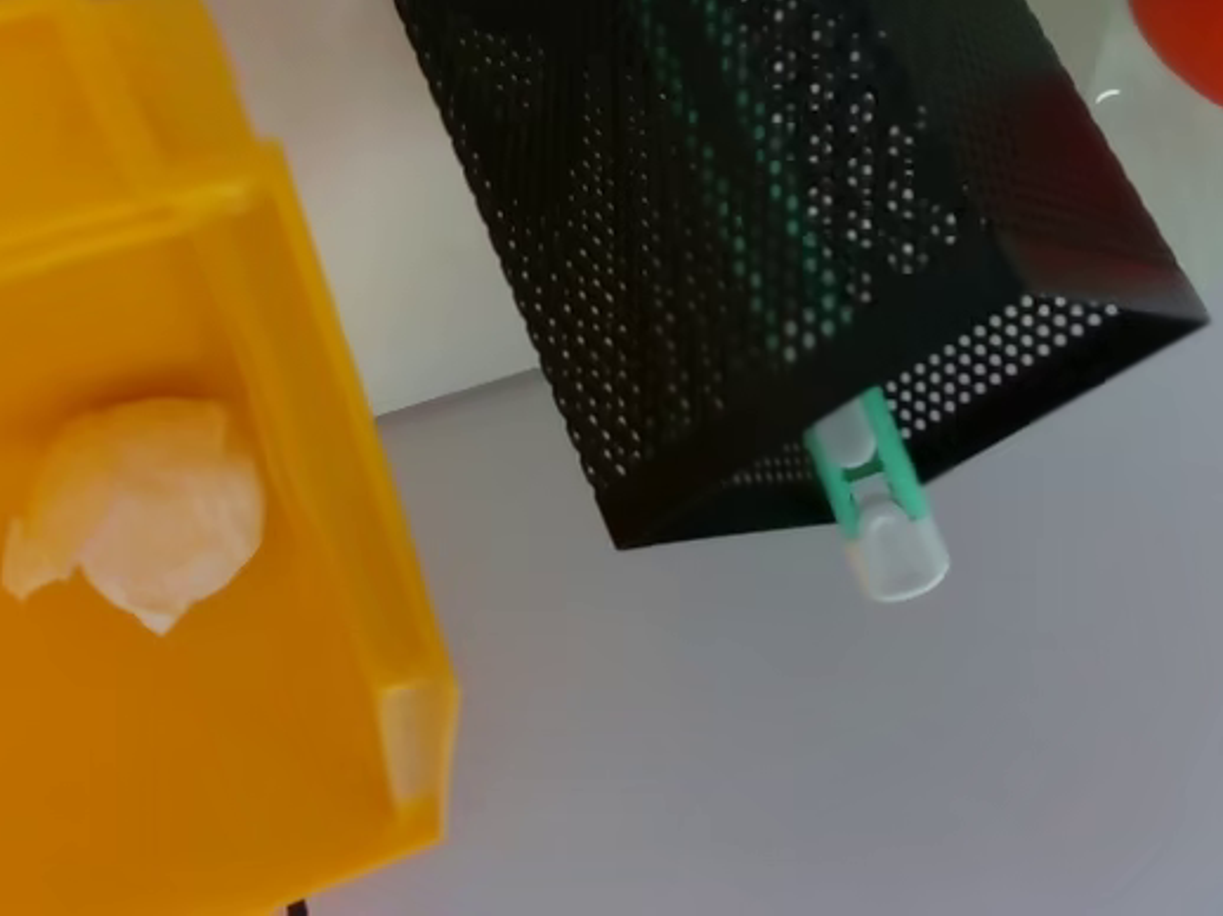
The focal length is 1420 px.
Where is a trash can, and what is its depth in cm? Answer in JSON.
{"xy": [131, 728], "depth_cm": 32.9}
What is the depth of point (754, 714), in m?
0.43
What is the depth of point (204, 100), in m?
0.17
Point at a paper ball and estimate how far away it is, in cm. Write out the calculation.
Position in the image: (140, 508)
Edge pixels: (39, 480), (261, 537)
Size in the image = sqrt((261 - 39)^2 + (537 - 480)^2) = 229 px
True size: about 4.8 cm
Distance from the camera = focal length * true size / size in the image = 1420 * 4.8 / 229 = 29.8 cm
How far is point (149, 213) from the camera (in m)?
0.17
